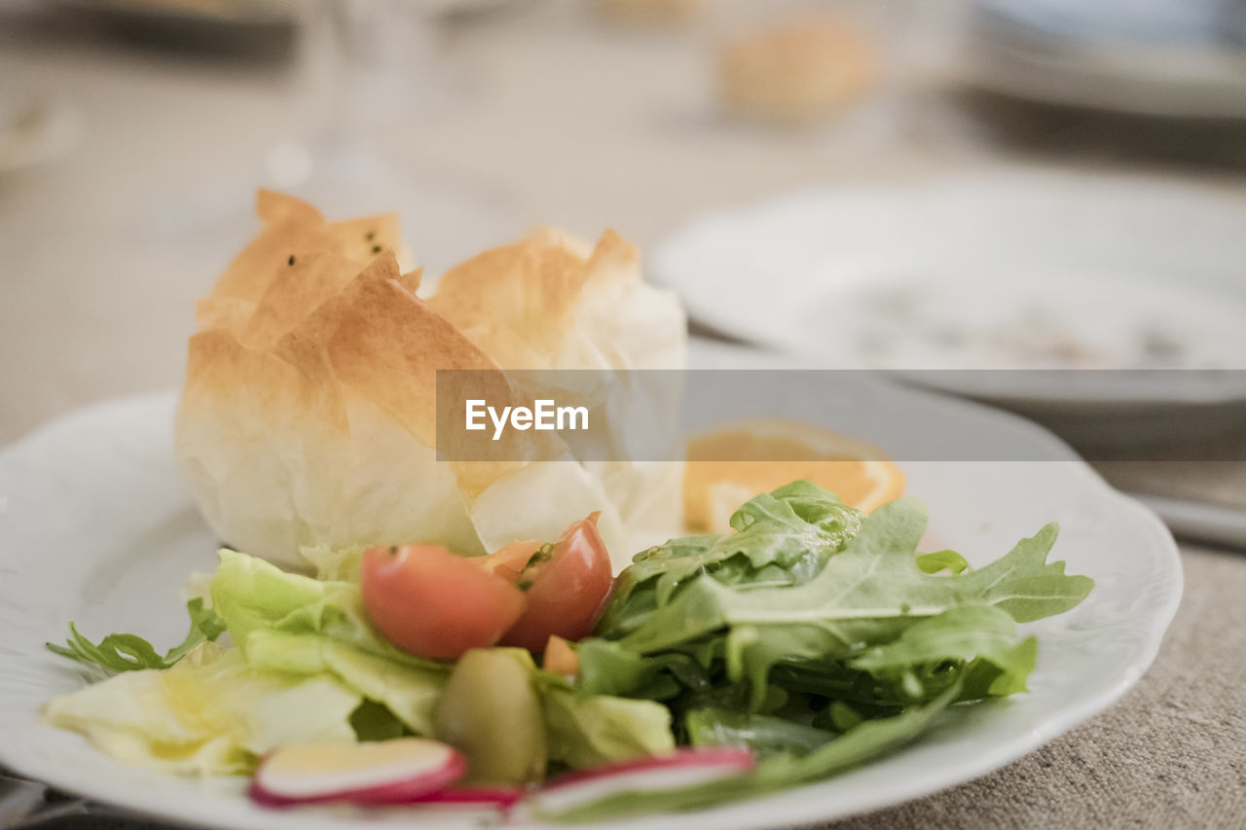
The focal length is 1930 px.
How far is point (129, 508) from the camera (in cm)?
47.8
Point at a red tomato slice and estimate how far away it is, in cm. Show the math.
Location: (436, 599)
Edge pixels: (361, 580), (515, 622)
Span in pixels = √((515 − 361)² + (622 − 580)²) = 160 px
Physical span ≈ 3.0 cm
Depth = focal length × physical span ÷ span in pixels = 1930 × 3.0 ÷ 160 = 36.2 cm
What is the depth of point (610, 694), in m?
0.358
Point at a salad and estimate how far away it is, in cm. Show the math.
Location: (574, 661)
Edge pixels: (44, 713), (1090, 586)
Span in pixels = √((1090 − 44)² + (713 − 586)²) = 1054 px
Physical span ≈ 20.0 cm
Depth = focal length × physical span ÷ span in pixels = 1930 × 20.0 ÷ 1054 = 36.6 cm
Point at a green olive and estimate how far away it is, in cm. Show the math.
Location: (494, 717)
Edge pixels: (480, 648), (508, 782)
Span in pixels = √((508 − 480)² + (782 − 648)²) = 137 px
Physical span ≈ 2.5 cm
Depth = focal length × physical span ÷ span in pixels = 1930 × 2.5 ÷ 137 = 35.2 cm
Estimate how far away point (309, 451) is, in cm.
43.2
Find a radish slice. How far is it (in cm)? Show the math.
Location: (644, 776)
Edge pixels: (532, 799), (754, 757)
Span in pixels = √((754 − 532)² + (799 − 757)²) = 226 px
Physical span ≈ 3.9 cm
Depth = focal length × physical span ÷ span in pixels = 1930 × 3.9 ÷ 226 = 33.3 cm
